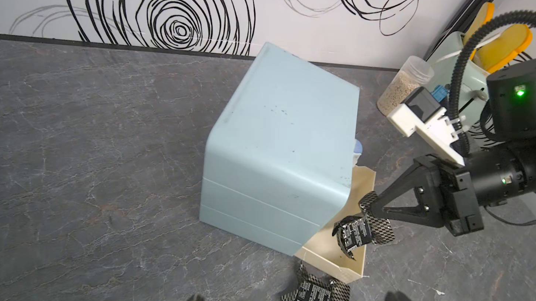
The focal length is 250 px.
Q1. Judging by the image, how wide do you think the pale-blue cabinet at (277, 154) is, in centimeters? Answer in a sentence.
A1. The pale-blue cabinet at (277, 154) has a width of 12.8 centimeters.

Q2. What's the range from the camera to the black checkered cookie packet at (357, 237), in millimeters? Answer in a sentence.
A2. The estimated depth of the black checkered cookie packet at (357, 237) from the camera is 300 millimeters.

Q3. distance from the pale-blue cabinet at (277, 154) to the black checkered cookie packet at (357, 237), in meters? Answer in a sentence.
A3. The estimated distance from the black checkered cookie packet at (357, 237) to the pale-blue cabinet at (277, 154) is 0.154 meters.

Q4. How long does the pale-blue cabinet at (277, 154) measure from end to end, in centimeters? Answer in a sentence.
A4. A ruler laid along the pale-blue cabinet at (277, 154) would read about 21.8 centimeters.

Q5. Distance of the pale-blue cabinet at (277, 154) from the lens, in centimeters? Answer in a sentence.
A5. In camera coordinates, the pale-blue cabinet at (277, 154) has a depth of 21.4 centimeters.

